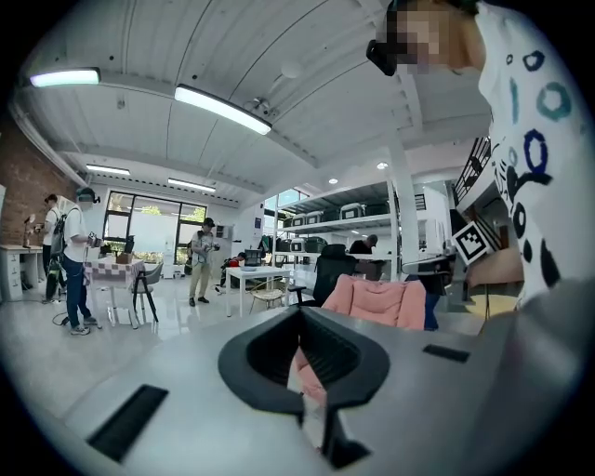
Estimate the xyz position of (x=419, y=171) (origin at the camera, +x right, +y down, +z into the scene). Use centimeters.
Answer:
(627.5, -335.5, 533.1)

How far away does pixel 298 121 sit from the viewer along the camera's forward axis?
1699 mm

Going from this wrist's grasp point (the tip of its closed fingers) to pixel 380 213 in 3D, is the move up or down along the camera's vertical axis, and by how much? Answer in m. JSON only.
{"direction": "up", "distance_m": 0.337}

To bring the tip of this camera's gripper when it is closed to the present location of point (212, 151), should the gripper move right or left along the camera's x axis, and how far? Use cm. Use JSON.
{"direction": "left", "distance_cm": 161.3}

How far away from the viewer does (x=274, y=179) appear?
3.547 m

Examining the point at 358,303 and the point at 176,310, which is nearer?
the point at 358,303

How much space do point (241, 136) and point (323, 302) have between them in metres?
2.780

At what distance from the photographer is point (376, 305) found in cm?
83.6

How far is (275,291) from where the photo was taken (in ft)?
6.152

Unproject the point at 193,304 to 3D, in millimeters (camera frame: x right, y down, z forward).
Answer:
(-1856, 1222, 2084)

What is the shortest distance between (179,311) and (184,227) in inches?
119.64

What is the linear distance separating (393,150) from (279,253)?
2489 mm

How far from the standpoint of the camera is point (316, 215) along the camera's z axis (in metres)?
2.110

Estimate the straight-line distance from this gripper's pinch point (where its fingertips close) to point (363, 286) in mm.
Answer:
1030

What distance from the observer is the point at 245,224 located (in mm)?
5093

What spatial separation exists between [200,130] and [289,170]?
6.512ft

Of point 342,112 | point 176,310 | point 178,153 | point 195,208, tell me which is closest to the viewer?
point 342,112

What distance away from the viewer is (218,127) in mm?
1693

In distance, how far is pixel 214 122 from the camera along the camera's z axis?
156.6cm

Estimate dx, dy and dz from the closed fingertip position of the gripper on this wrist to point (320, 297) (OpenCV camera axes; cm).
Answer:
(28.5, 67.1, 147.8)

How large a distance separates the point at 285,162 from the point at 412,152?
23.577ft

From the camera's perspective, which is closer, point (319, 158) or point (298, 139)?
point (298, 139)

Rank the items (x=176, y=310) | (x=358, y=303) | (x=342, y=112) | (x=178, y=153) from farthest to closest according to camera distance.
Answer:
(x=178, y=153) → (x=176, y=310) → (x=342, y=112) → (x=358, y=303)

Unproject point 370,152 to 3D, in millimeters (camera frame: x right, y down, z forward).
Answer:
(1206, -1386, 1902)

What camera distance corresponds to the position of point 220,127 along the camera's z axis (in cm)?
169.9

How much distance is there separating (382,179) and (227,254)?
4.794 metres

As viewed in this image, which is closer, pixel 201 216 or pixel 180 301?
pixel 180 301
